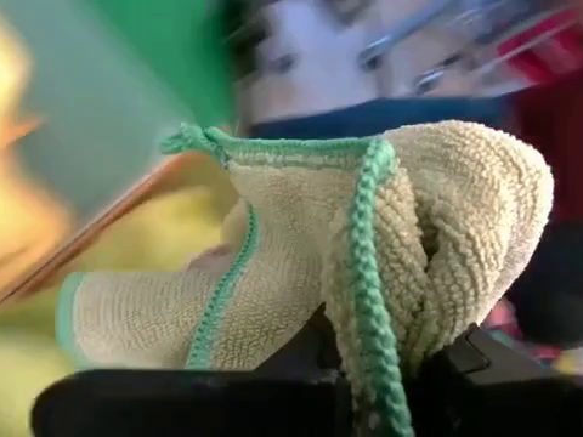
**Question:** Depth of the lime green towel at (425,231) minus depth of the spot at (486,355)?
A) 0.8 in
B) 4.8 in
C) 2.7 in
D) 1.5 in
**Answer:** A

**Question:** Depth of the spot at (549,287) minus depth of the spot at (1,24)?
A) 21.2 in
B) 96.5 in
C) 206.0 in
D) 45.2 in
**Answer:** A

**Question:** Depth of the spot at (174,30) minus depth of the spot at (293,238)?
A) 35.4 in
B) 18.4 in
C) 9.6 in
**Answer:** C

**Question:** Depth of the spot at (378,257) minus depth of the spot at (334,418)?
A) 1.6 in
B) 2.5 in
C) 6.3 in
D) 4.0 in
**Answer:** A

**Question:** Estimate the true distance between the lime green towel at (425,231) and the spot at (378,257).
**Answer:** 0.5 in

